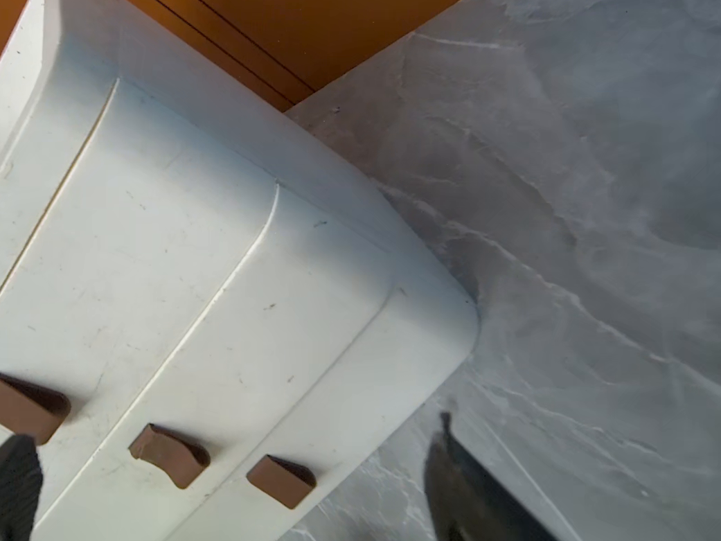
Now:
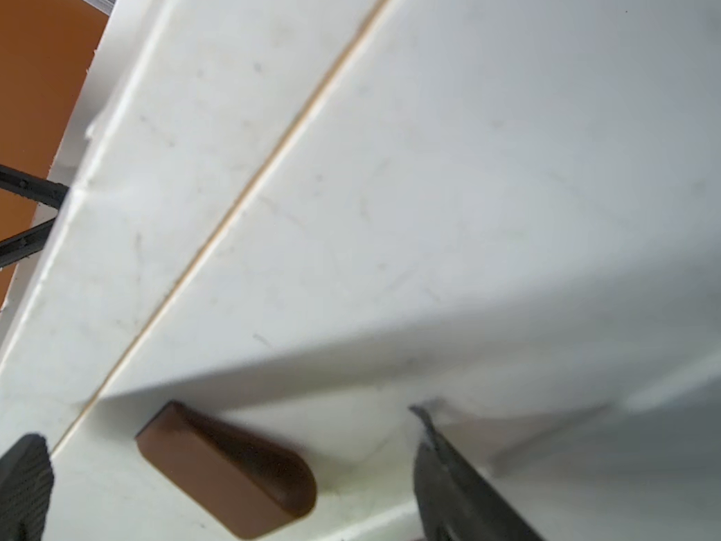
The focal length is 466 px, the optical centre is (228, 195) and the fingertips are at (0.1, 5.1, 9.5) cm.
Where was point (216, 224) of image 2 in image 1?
[5, 277]
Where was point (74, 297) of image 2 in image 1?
out of view
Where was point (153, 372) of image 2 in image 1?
out of view
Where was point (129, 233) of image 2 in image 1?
out of view
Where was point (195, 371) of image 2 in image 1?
[1, 357]
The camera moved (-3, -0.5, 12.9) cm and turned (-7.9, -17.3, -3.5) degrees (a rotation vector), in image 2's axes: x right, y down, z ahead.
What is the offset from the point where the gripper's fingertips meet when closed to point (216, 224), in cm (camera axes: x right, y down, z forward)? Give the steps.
In image 1: (5, 277)
Lens distortion: small, but non-square pixels can throw off triangulation
Depth by eye ≈ 7.6 cm
Right of the camera = (x - centre x) × depth / focal length = (216 - 228) × 7.6 / 466 = -0.2 cm
Down from the camera = (y - centre y) × depth / focal length = (224 - 195) × 7.6 / 466 = 0.5 cm
From the fingertips = (right, down, depth) - fingertips = (-0.2, 0.5, 7.6) - (0.1, 5.1, 9.5) = (-0.3, -4.6, -1.9) cm
If I closed now, would that point be between the fingertips? no
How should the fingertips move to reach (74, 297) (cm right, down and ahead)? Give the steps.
In image 1: out of view, so can't triangulate
Depth by eye ≈ 9.9 cm
Right of the camera ≈ -3.3 cm
Down from the camera ≈ 2.0 cm
From the fingertips = (right, down, depth) - fingertips = (-3.3, 2.0, 9.9) - (0.1, 5.1, 9.5) = (-3.4, -3.1, 0.4) cm
If I closed now, would that point be between the fingertips? no
